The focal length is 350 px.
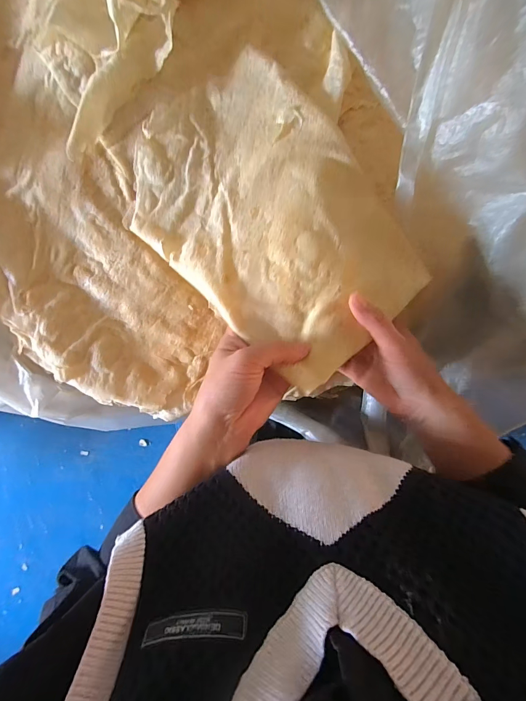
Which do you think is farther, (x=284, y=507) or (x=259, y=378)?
(x=259, y=378)

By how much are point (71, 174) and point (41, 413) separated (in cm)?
26.0

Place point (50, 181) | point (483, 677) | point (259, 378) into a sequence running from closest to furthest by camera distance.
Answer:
1. point (483, 677)
2. point (259, 378)
3. point (50, 181)

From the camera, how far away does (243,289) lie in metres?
0.325

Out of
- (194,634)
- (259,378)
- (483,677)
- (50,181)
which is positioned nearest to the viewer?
(483,677)

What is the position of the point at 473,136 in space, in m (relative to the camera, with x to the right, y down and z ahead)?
(0.175, -0.178, 0.288)

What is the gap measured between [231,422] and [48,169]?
0.322 metres

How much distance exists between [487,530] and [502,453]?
10.5cm

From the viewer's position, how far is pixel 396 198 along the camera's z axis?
33.0cm

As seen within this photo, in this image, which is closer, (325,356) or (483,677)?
(483,677)

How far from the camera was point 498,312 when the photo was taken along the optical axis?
0.355 meters

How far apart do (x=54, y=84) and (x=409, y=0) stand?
337 mm

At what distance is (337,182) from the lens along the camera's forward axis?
322mm

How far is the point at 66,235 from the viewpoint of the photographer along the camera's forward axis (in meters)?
0.369

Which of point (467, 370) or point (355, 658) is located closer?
point (355, 658)

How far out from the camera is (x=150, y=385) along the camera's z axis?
0.380 meters

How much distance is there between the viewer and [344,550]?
22.6 cm

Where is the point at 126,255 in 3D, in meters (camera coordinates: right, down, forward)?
(-0.143, -0.099, 0.364)

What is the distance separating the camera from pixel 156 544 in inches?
9.81

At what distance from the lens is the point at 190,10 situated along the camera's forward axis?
13.10 inches

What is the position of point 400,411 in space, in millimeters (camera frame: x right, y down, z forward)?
(131, 58, 329)

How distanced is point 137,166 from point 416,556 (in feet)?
1.351

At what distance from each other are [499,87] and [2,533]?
1823 mm
